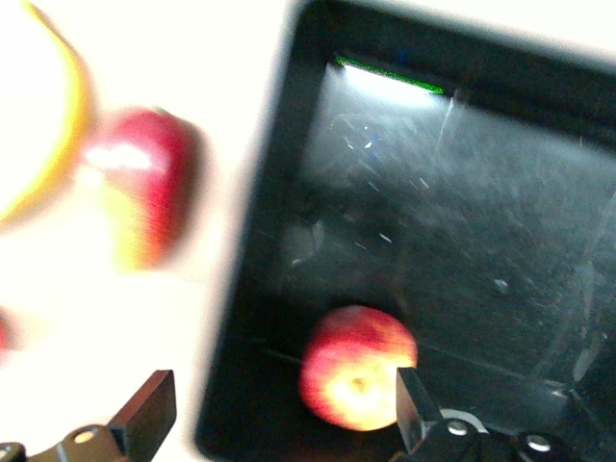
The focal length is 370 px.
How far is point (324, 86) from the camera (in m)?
0.236
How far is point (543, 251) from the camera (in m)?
0.243
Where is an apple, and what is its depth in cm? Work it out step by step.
Position in the image: (358, 346)
Endpoints: (335, 424), (378, 310)
Size in pixels = sqrt((378 - 335)^2 + (424 - 310)^2) = 122 px
True size ≈ 7.5 cm
Distance from the camera = focal length * true size / size in pixels = 370 * 7.5 / 122 = 22.7 cm
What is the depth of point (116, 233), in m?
0.231
